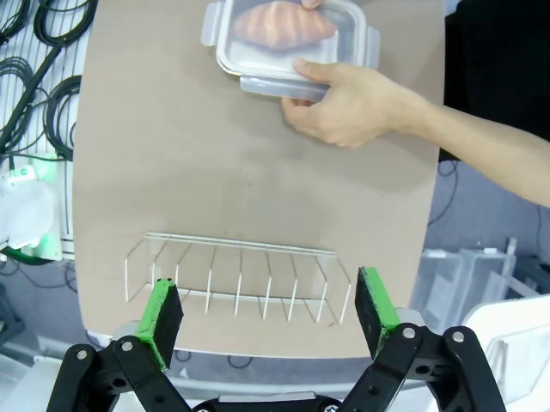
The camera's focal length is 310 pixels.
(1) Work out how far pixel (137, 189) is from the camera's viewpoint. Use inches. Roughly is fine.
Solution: 17 in
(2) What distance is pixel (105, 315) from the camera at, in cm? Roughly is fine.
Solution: 48 cm
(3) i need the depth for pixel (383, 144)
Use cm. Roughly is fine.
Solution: 46 cm
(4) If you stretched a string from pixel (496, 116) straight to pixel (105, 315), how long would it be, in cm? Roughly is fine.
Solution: 76 cm
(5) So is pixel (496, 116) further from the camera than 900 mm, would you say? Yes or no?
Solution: No
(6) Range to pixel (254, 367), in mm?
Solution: 1569 mm
